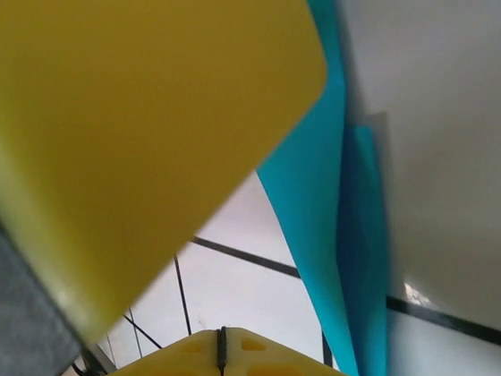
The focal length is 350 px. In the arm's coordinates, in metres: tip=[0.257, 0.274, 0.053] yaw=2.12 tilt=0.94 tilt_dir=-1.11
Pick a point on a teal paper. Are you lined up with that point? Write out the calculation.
Teal paper: pixel (362, 233)
Spot straight below the gripper: (320, 294)
Error right in the picture ≈ 0.011 m
Error up in the picture ≈ 0.026 m
Picture right, in the arm's axes = (cos(yaw), sin(yaw)) = (cos(2.12), sin(2.12)) = (-0.522, 0.853)
Picture up, in the arm's axes = (-sin(yaw), cos(yaw)) = (-0.853, -0.522)
Move = error right * picture right + error up * picture up = 0.011 * (-0.522, 0.853) + 0.026 * (-0.853, -0.522) = (-0.028, -0.004) m
Goal = tip + move = (0.257, 0.274) + (-0.028, -0.004) = (0.229, 0.270) m
Length of the move = sqrt((-0.028)^2 + (-0.004)^2) = 0.028 m
Lined up (within 0.02 m)? 0.028 >= 0.02, so no
